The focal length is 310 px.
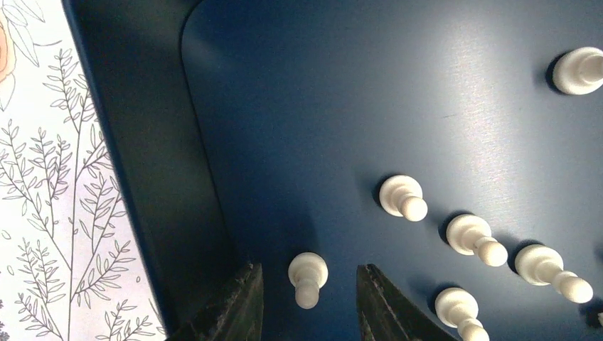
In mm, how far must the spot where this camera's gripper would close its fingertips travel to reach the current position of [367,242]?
39

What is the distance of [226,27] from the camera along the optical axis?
4.51 inches

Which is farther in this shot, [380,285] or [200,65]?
[200,65]

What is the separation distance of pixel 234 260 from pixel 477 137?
0.107m

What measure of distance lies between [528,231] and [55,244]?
200 mm

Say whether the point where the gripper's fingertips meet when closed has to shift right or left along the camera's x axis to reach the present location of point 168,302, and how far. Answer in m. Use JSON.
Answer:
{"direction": "left", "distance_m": 0.032}

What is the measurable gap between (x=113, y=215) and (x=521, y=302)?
0.176 meters

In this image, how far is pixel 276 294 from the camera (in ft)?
0.425

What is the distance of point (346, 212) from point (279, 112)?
0.047 meters

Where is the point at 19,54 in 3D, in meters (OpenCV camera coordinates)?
(-0.113, -0.046, 0.122)

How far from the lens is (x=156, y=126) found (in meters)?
0.084

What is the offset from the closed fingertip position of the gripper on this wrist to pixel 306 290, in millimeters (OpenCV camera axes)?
(0, 7, 10)

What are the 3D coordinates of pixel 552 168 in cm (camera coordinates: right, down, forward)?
(9.6, -0.1, 11.8)

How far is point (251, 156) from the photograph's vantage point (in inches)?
4.80

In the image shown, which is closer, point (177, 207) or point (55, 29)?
point (177, 207)

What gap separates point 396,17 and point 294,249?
9.7 centimetres

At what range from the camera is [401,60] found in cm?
11.4

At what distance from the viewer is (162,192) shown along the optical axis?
0.254 ft

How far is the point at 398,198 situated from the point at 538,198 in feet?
0.188

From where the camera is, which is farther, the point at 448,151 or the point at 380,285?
the point at 448,151

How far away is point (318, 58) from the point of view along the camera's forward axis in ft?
0.378

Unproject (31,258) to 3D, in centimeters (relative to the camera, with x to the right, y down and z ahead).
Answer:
(-12.1, 4.0, 13.6)

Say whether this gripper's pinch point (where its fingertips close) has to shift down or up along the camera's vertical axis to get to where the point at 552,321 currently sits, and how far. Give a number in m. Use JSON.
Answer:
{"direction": "down", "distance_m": 0.029}

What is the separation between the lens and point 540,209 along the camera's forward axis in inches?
4.74

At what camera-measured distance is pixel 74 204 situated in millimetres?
131
